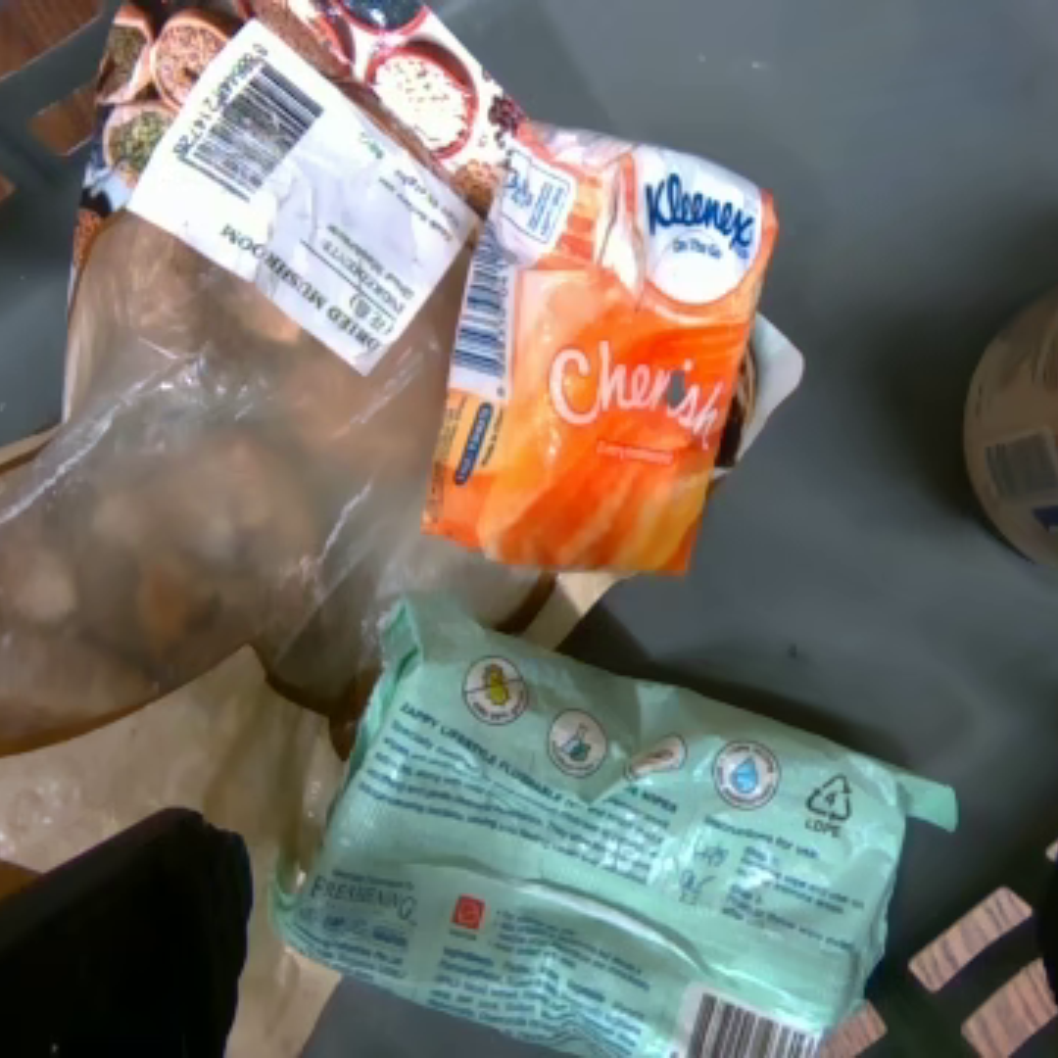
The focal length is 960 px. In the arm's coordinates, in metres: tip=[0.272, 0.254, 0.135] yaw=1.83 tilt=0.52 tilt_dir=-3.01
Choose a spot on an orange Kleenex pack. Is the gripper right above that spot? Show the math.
Orange Kleenex pack: at (627, 239)
Where the gripper would land: (595, 734)
Error right in the image: about 0.003 m
Error up in the image: about 0.085 m
Image right, in the arm's axes = (cos(yaw), sin(yaw)) = (cos(1.83), sin(1.83)) = (-0.256, 0.967)
Image up, in the arm's axes = (-sin(yaw), cos(yaw)) = (-0.967, -0.256)
Move = error right * image right + error up * image up = 0.003 * (-0.256, 0.967) + 0.085 * (-0.967, -0.256) = (-0.083, -0.019) m
Target = tip + move = (0.272, 0.254) + (-0.083, -0.019) = (0.189, 0.235) m
Distance to move = sqrt((-0.083)^2 + (-0.019)^2) = 0.085 m
Lined up (within 0.02 m)? 0.085 >= 0.02, so no
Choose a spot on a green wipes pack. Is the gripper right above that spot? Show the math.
Green wipes pack: at (603, 880)
Where the gripper would land: (595, 734)
Error right in the image: about 0.002 m
Error up in the image: about -0.026 m
Image right, in the arm's axes = (cos(yaw), sin(yaw)) = (cos(1.83), sin(1.83)) = (-0.256, 0.967)
Image up, in the arm's axes = (-sin(yaw), cos(yaw)) = (-0.967, -0.256)
Move = error right * image right + error up * image up = 0.002 * (-0.256, 0.967) + (-0.026) * (-0.967, -0.256) = (0.025, 0.009) m
Target = tip + move = (0.272, 0.254) + (0.025, 0.009) = (0.297, 0.263) m
Distance to move = sqrt(0.025^2 + 0.009^2) = 0.027 m
Lined up (within 0.02 m)? 0.027 >= 0.02, so no
